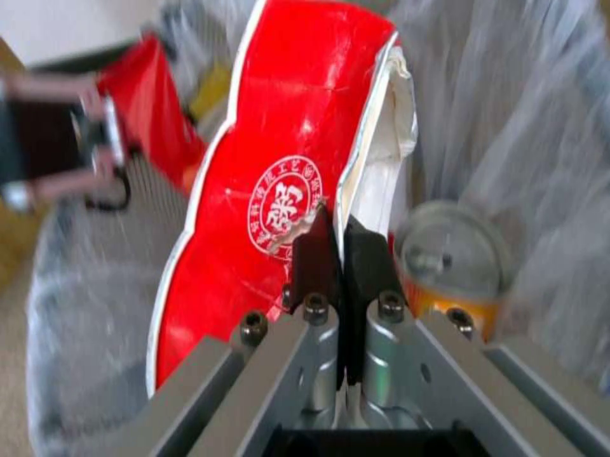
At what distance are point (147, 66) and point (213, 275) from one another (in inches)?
3.27

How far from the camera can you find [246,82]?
0.485ft

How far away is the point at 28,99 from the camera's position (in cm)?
13.9

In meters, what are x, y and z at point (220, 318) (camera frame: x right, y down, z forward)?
(-0.034, 0.027, 0.125)

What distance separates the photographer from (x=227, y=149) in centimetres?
14.5

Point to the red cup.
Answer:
(272, 140)

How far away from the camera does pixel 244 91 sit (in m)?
0.148

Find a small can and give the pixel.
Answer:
[454,253]

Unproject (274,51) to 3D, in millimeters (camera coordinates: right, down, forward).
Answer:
(-15, -62, 146)

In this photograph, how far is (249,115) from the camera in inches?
5.75

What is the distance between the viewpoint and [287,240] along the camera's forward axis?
5.41 inches

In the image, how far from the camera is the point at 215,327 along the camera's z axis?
0.405 feet

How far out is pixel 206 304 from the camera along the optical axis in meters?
0.124

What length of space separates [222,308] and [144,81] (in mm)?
90
